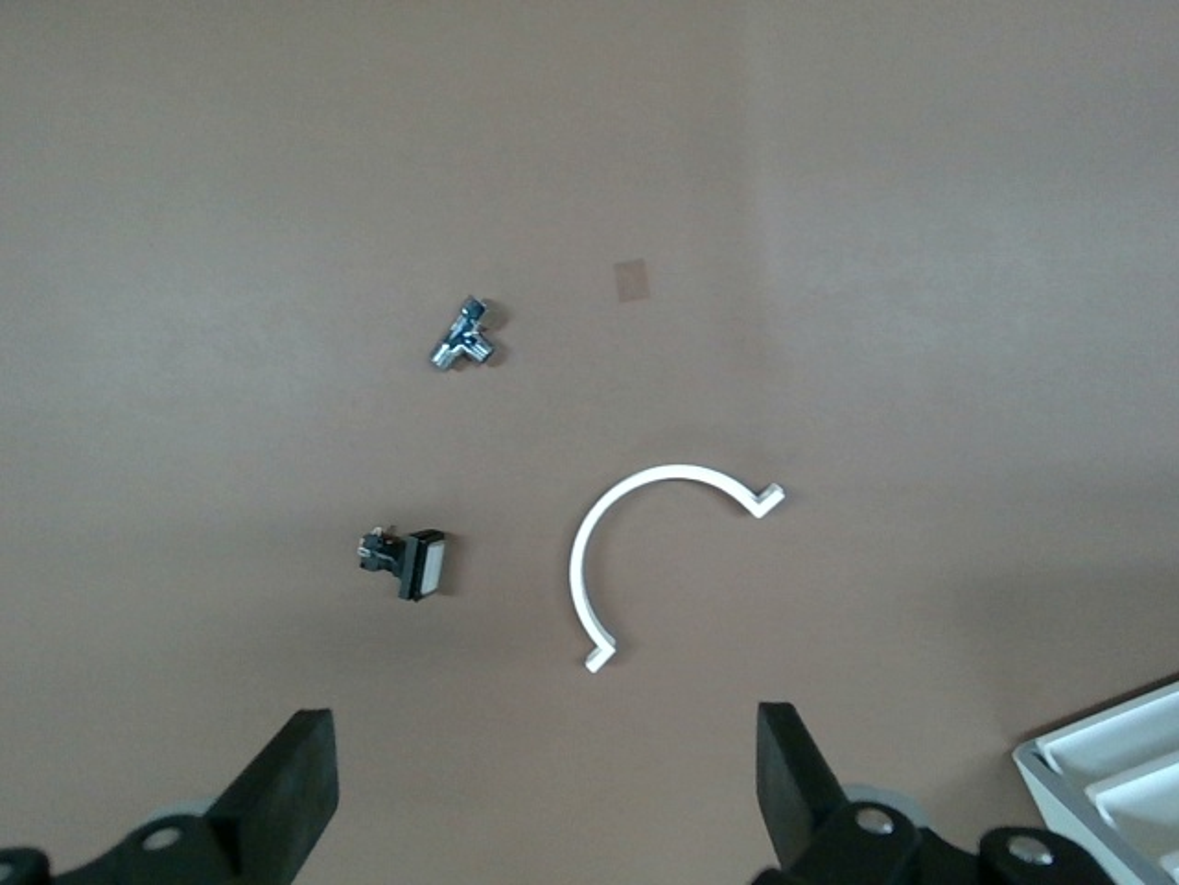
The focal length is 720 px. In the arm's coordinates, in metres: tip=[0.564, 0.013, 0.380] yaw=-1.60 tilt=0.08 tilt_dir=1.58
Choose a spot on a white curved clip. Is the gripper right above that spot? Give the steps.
White curved clip: at (759, 506)
Where the gripper would land: (623, 486)
Offset right in the picture ~ 0.101 m
Offset up in the picture ~ -0.014 m
Picture right, in the arm's axes = (cos(yaw), sin(yaw)) = (cos(-1.60), sin(-1.60)) = (-0.029, -1.000)
Picture up, in the arm's axes = (-sin(yaw), cos(yaw)) = (1.000, -0.029)
Move = offset right * picture right + offset up * picture up = 0.101 * (-0.029, -1.000) + (-0.014) * (1.000, -0.029) = (-0.017, -0.101) m
Goal = tip + move = (0.564, 0.013) + (-0.017, -0.101) = (0.547, -0.088) m
Length of the move = sqrt((-0.017)**2 + (-0.101)**2) = 0.102 m
Lined up (within 0.02 m)? 0.102 >= 0.02, so no
